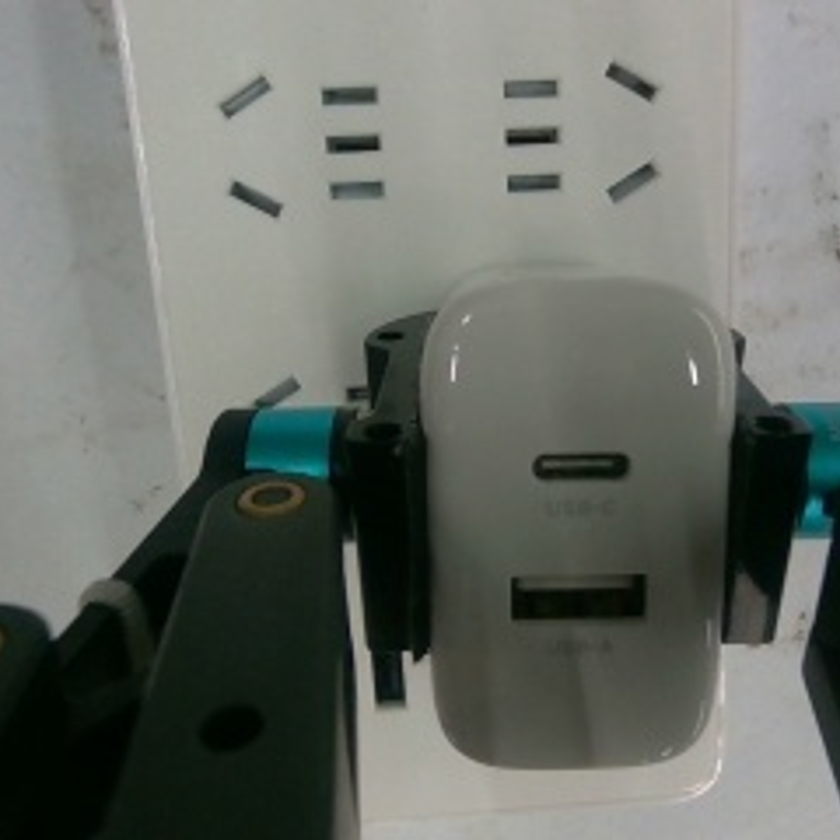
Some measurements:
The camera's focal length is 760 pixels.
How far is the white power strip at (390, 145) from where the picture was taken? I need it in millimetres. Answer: Close to 107 millimetres.
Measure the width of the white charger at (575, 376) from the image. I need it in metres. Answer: Around 0.033 metres, I'd say.
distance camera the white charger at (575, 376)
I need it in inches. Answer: Approximately 3.2 inches.
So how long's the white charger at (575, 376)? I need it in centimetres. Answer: Roughly 5.8 centimetres.
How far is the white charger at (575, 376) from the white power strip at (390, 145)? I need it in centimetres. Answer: Roughly 4.8 centimetres.
